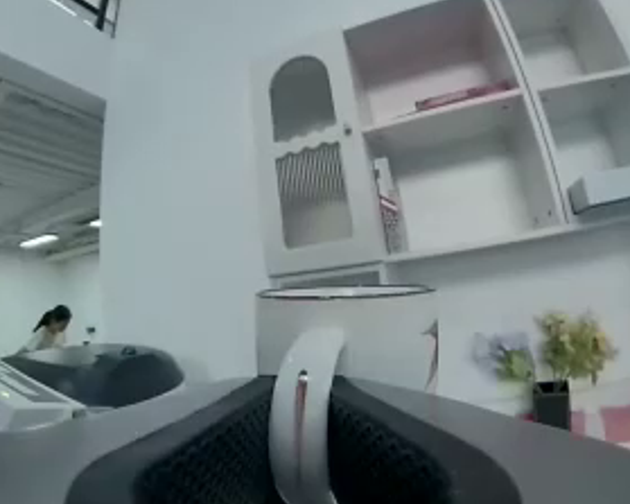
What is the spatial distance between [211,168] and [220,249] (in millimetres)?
328

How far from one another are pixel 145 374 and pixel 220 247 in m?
0.515

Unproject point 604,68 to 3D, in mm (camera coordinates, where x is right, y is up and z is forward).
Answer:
(767, 454, 657)

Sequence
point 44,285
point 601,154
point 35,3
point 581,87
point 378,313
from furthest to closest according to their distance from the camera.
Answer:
1. point 44,285
2. point 35,3
3. point 601,154
4. point 581,87
5. point 378,313

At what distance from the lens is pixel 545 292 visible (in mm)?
835

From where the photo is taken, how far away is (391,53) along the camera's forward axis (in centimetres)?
94.0

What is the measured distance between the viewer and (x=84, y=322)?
5182 millimetres

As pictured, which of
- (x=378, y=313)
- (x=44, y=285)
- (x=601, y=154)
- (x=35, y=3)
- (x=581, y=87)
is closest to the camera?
(x=378, y=313)

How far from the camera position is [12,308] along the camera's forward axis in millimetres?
5099

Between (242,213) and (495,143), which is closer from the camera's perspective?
(495,143)

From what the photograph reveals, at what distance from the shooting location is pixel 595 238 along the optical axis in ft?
2.569

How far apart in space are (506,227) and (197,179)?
1.124 metres

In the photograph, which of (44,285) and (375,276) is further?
(44,285)

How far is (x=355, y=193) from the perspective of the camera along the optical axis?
790mm

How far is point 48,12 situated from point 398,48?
184.1 centimetres

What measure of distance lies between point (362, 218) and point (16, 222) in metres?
5.507

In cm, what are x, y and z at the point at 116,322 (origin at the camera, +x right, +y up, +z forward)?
(-93.4, -35.1, 149.4)

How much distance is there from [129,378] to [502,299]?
3.414 feet

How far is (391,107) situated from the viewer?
1.007 m

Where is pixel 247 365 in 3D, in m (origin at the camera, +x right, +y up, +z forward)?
(-0.235, -0.398, 1.178)

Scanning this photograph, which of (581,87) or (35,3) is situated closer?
(581,87)

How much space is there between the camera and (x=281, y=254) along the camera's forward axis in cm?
86.1

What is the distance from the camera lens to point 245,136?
1.226 meters
